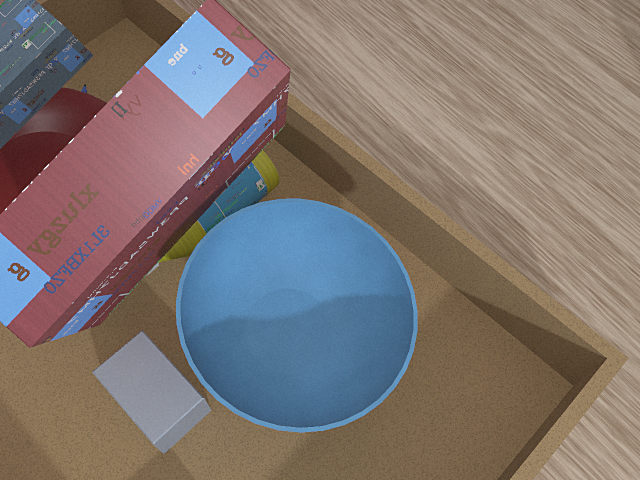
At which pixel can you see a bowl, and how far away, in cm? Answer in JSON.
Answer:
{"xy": [296, 315], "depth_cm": 52.9}

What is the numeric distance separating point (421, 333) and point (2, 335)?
35.0 centimetres

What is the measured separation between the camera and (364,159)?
560mm

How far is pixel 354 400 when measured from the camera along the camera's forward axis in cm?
48.0

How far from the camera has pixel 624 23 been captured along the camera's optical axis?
73.3cm

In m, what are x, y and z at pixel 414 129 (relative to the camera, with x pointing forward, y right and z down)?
(0.667, 0.093, -0.109)

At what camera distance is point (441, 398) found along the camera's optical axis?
541mm

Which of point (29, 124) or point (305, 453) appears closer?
point (305, 453)

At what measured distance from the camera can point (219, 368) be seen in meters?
0.48

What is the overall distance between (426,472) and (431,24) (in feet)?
1.53

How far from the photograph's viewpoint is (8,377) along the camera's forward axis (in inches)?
21.55

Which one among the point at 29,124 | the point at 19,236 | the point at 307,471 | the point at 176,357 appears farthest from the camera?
the point at 29,124

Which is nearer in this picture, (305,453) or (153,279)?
(305,453)

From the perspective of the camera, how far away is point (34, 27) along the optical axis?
543 mm

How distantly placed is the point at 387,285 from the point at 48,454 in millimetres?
291

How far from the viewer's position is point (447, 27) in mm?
730

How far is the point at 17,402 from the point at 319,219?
28.2 centimetres

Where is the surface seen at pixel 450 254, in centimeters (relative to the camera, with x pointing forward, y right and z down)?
(55.0, 10.6, 1.2)

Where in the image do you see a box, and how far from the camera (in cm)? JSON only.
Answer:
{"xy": [138, 176], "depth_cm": 39.6}
